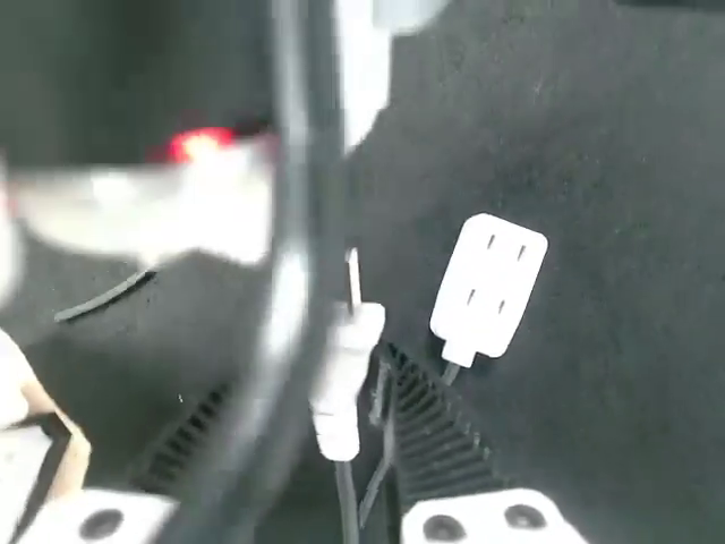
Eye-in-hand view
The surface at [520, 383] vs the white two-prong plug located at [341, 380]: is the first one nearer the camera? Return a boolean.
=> false
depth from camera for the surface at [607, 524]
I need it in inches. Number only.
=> 8.5
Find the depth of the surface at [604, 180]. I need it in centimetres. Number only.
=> 20.8
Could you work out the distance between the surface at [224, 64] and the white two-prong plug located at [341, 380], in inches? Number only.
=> 5.5
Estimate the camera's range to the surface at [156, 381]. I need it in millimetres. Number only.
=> 212
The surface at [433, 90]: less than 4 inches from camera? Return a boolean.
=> false
